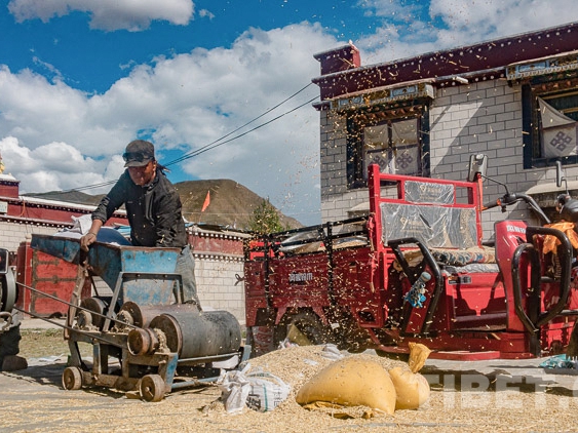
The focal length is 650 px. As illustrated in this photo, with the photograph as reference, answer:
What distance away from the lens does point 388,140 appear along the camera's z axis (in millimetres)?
17294

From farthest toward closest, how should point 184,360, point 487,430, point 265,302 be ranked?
1. point 265,302
2. point 184,360
3. point 487,430

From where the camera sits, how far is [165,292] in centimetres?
644

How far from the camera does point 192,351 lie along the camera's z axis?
5.65 metres

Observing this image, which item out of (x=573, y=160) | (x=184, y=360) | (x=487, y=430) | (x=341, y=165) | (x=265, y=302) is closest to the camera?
(x=487, y=430)

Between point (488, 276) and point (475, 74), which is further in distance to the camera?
point (475, 74)

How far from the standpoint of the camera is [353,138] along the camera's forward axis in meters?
18.0

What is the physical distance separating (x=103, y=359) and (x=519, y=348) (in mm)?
3755

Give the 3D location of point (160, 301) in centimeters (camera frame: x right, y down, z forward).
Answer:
(-126, 83, 638)

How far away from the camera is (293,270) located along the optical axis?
7774 mm

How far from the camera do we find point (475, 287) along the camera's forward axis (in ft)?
20.3

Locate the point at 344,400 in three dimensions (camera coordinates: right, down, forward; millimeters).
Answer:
(387, 1289, 4543)

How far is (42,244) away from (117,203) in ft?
2.80

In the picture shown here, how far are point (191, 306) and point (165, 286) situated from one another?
1.32 ft

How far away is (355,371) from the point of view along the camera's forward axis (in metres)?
4.65

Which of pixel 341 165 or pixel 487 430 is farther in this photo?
pixel 341 165

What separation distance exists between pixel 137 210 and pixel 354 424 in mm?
3479

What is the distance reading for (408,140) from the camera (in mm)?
17096

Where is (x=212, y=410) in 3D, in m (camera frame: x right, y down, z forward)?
(-0.57, 1.43, 4.76)

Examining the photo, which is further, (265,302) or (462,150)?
(462,150)

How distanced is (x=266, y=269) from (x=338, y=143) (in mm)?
10569

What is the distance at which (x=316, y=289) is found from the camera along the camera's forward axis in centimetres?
735

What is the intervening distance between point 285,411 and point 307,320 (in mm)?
2886
